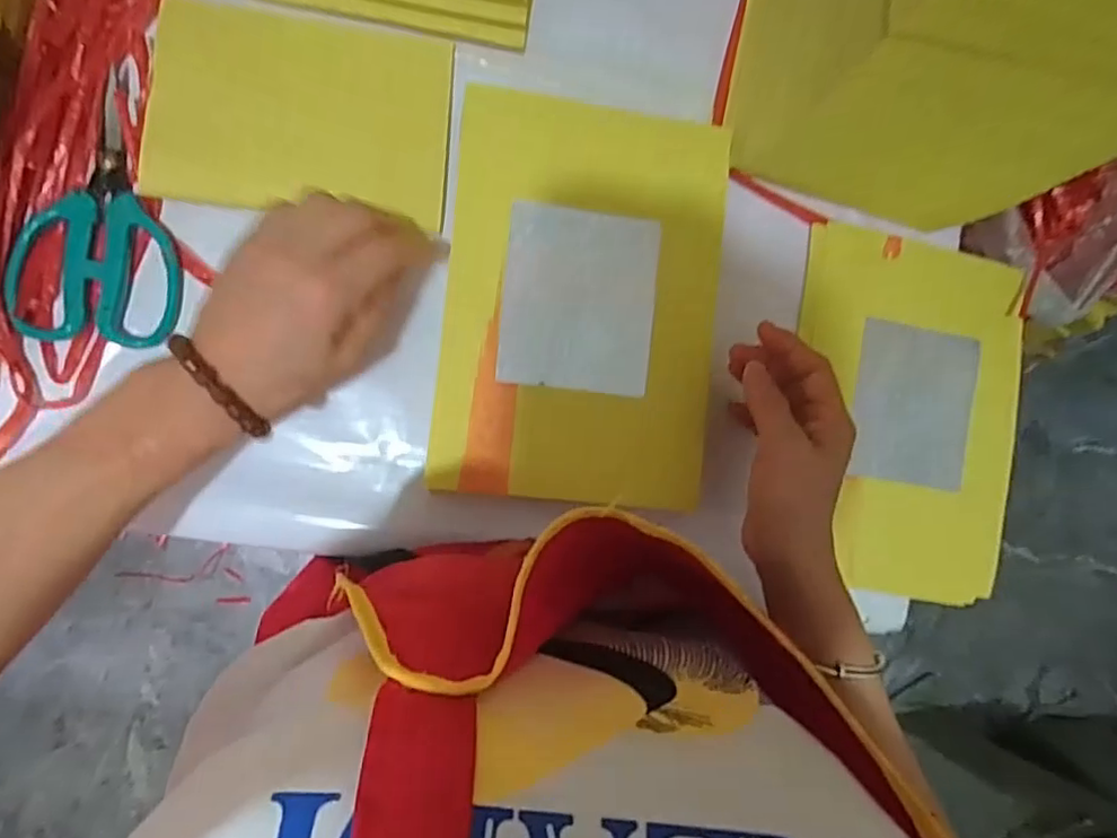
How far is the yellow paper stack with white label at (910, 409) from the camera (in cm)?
45.5
